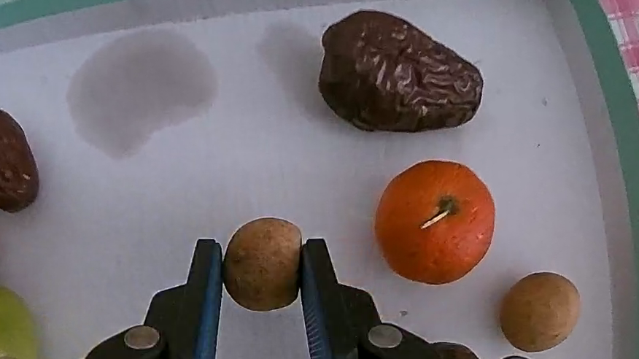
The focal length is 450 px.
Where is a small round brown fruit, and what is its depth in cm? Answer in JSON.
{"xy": [263, 250], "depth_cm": 10.7}
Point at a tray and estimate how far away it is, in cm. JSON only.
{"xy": [146, 165], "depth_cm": 15.5}
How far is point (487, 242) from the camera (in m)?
0.111
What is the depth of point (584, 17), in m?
0.132
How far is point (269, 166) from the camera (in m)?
0.149
